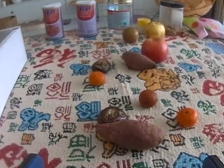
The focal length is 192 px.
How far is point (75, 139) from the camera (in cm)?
27.4
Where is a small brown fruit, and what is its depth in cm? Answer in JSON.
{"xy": [147, 98], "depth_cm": 31.5}
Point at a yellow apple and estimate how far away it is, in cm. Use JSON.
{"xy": [154, 29], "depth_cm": 55.8}
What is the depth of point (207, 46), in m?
0.558
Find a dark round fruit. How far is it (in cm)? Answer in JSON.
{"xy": [112, 115], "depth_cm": 28.0}
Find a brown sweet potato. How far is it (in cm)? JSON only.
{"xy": [129, 133], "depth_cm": 24.3}
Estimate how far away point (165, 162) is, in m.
0.241
